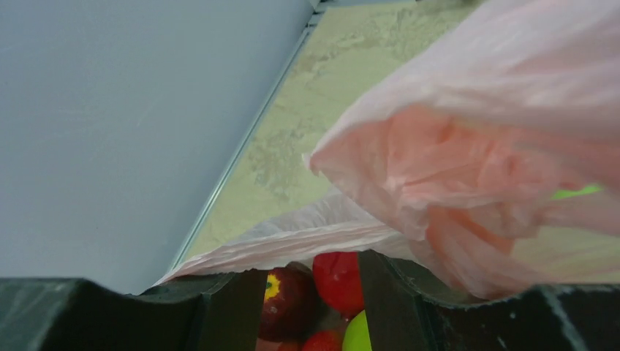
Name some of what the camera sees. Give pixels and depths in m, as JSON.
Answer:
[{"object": "dark red apple", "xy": [293, 300], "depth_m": 0.274}, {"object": "red fruit", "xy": [338, 282], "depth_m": 0.261}, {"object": "green apple", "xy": [355, 336], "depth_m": 0.239}]

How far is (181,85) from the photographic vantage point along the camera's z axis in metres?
0.455

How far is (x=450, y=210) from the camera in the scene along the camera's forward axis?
146mm

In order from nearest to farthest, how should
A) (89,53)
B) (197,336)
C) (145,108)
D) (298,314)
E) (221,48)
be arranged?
(197,336)
(298,314)
(89,53)
(145,108)
(221,48)

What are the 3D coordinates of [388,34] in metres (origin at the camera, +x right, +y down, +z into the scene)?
(0.101, -0.203, 0.441)

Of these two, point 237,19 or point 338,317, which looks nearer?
point 338,317

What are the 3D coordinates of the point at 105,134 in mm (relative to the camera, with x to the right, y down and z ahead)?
(-267, -57, 399)

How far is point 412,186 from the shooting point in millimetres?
147

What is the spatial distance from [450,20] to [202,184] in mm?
428

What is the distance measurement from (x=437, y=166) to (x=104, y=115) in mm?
412

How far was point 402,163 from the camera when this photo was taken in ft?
0.486

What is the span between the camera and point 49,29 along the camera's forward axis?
13.19 inches

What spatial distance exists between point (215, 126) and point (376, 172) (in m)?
0.414

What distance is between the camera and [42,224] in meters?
0.373

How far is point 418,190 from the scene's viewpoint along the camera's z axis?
5.73 inches

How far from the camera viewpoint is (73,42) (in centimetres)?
35.2

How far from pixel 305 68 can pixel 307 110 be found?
0.088 meters

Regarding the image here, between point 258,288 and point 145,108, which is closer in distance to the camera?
point 258,288
